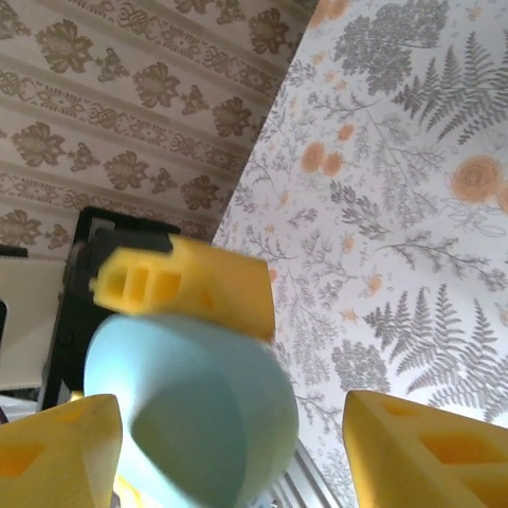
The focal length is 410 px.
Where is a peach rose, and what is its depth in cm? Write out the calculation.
Pixel: (476, 179)
Endpoints: (465, 201), (488, 155)
Size in the image = sqrt((488 - 465)^2 + (201 - 155)^2) = 51 px
Physical size: about 4.1 cm
Depth = focal length * physical size / size in the image = 410 * 4.1 / 51 = 33.0 cm
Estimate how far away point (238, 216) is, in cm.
65.3
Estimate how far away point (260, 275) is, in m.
0.126
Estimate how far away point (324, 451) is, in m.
0.428
